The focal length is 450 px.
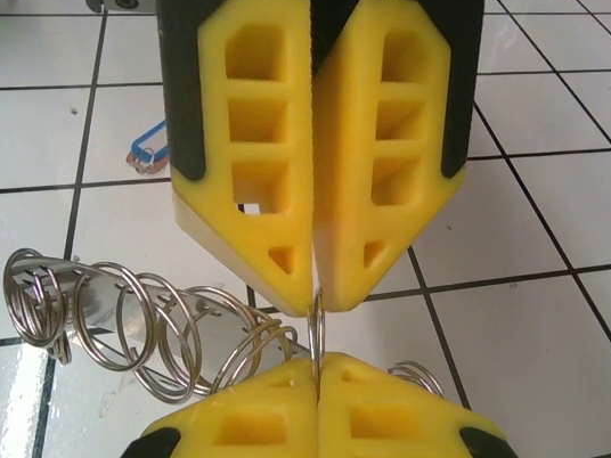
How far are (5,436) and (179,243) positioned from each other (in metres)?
0.121

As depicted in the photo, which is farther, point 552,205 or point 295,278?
point 552,205

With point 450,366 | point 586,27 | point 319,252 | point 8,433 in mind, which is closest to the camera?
point 319,252

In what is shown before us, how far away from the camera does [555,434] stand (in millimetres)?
224

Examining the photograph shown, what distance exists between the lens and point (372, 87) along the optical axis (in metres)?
0.087

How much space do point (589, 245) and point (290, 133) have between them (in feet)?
0.939

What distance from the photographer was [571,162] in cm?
34.0

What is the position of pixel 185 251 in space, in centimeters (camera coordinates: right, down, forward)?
(-7.0, 1.3, 26.3)

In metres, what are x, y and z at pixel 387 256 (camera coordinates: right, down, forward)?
(0.017, 0.006, 0.095)

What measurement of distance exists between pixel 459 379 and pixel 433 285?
55 mm

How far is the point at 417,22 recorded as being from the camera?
0.087m

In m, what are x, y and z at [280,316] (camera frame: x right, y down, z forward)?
(-0.013, 0.047, 0.246)

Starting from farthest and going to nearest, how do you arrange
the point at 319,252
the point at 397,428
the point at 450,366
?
the point at 450,366 > the point at 319,252 > the point at 397,428

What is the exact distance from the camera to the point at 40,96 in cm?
32.6

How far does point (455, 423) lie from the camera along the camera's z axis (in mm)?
65

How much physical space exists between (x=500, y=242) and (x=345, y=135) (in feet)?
0.763

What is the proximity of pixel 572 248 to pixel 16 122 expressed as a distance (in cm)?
38.6

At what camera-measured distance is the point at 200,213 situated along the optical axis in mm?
81

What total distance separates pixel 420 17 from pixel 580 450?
0.756 feet

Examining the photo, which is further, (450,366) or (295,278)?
(450,366)

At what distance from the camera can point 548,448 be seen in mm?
220

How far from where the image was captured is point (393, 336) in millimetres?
245

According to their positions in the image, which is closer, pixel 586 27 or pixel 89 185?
pixel 89 185
